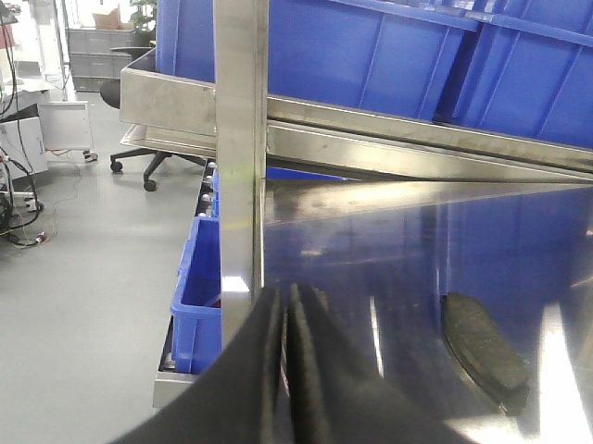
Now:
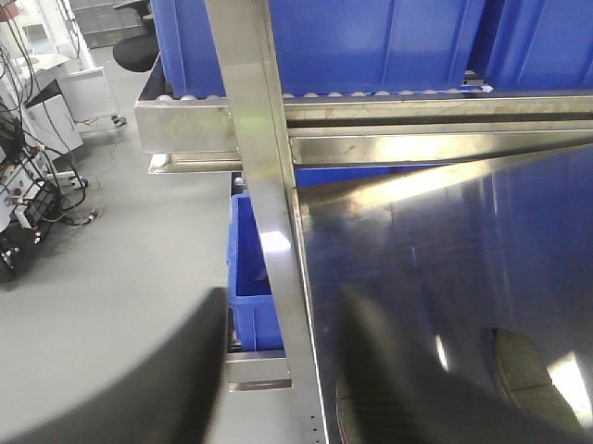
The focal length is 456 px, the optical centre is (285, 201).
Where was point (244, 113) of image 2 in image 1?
[228, 88]
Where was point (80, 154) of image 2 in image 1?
[42, 179]
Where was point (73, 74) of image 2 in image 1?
[55, 103]
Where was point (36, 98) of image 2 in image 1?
[12, 116]
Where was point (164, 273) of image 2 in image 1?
[103, 304]
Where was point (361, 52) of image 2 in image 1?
[344, 73]
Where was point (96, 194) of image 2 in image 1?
[49, 219]
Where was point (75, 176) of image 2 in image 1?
[32, 197]
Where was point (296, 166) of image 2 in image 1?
[268, 157]
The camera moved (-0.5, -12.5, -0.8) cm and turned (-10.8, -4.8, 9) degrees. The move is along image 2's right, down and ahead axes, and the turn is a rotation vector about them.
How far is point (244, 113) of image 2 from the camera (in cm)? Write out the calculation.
Same point in image 1: (228, 88)
Lens distortion: small
With the camera's turn undone = (228, 88) rotated by (10.8, 4.8, -9) degrees = (239, 1)
Parallax in y = 1 - 113 = -112 px
Pixels from centre = 1 - 201 = -200 px
Depth = (focal length · move down - pixels from centre · move ahead) / parallax = (456 · (-12.5) - (-200) · (-0.8)) / (-112) = (-5700 - 160) / (-112) = -5860 / (-112) = 52.3 cm
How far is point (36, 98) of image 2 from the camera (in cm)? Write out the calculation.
Same point in image 1: (12, 116)
Lens distortion: small
With the camera's turn undone = (12, 116) rotated by (10.8, 4.8, -9) degrees = (34, 71)
Parallax in y = 71 - 98 = -27 px
Pixels from centre = 71 - 201 = -130 px
Depth = (focal length · move down - pixels from centre · move ahead) / parallax = (456 · (-12.5) - (-130) · (-0.8)) / (-27) = (-5700 - 104) / (-27) = -5804 / (-27) = 215.0 cm
